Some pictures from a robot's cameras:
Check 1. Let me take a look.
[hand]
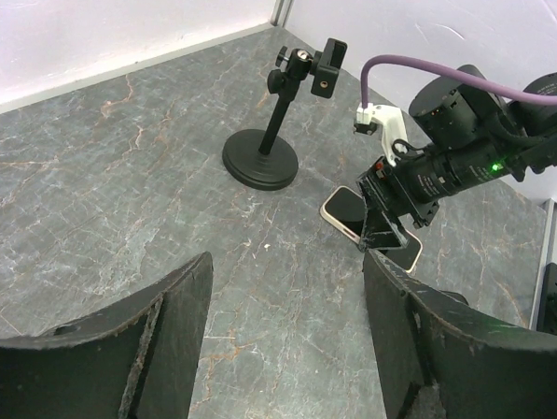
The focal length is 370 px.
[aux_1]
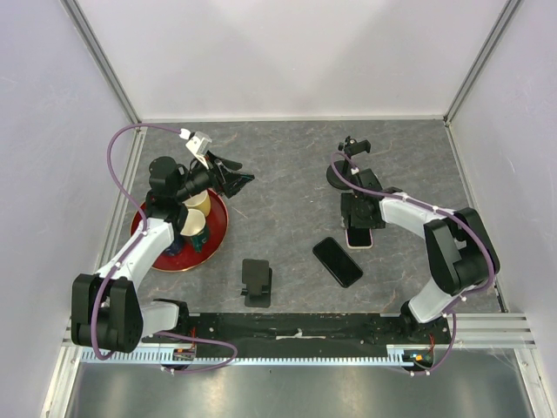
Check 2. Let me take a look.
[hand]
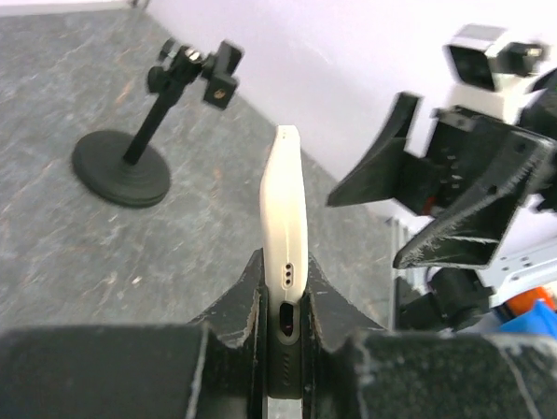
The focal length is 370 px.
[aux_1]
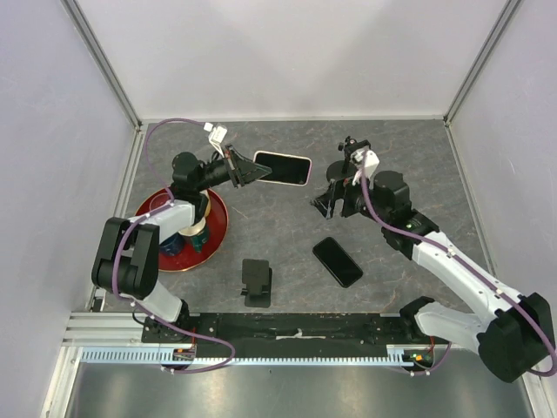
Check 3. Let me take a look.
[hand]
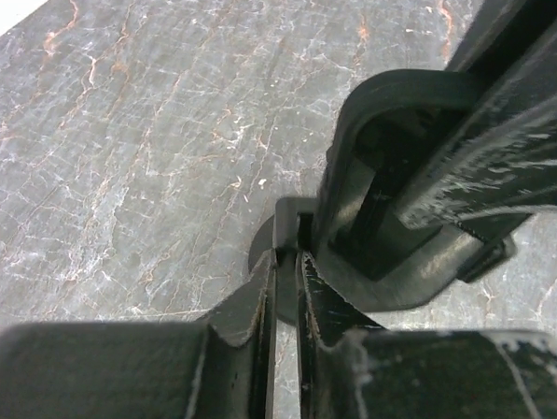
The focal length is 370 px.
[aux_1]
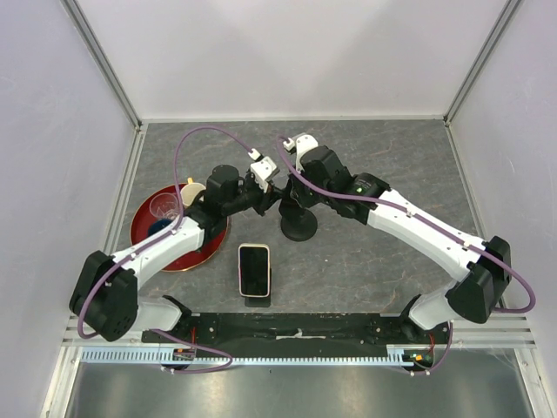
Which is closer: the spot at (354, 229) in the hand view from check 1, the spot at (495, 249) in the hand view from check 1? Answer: spot at (354, 229) in the hand view from check 1
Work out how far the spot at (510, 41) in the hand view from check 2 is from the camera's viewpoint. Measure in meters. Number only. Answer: 0.243
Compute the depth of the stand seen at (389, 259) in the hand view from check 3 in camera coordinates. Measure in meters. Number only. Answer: 0.158
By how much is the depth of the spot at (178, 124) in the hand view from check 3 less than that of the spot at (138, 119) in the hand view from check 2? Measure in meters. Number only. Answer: 0.139
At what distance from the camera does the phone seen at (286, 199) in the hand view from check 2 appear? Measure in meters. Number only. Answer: 0.103
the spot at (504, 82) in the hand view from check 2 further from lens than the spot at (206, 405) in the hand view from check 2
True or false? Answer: true
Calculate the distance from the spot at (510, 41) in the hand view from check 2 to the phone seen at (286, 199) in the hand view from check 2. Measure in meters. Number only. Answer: 0.239
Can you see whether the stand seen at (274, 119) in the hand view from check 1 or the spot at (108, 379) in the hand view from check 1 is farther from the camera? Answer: stand seen at (274, 119) in the hand view from check 1
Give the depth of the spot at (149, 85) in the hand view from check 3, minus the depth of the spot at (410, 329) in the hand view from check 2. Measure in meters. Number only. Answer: -0.189
